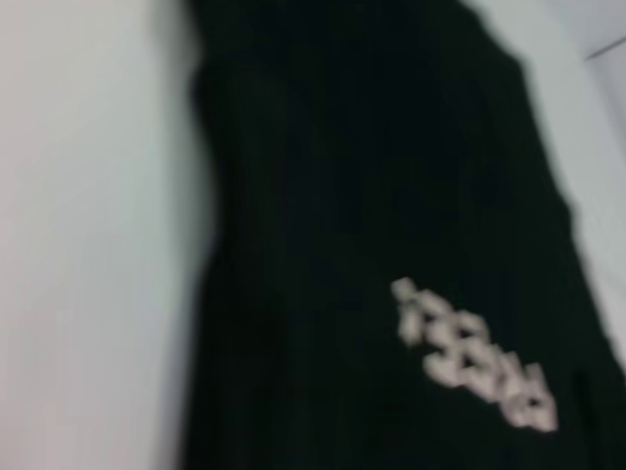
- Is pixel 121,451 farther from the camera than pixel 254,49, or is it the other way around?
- pixel 254,49
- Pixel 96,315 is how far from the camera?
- 9.3 inches
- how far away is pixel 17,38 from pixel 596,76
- 43.6 inches
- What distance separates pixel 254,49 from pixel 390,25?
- 8.0 inches
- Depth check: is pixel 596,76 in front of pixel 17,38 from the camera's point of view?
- no
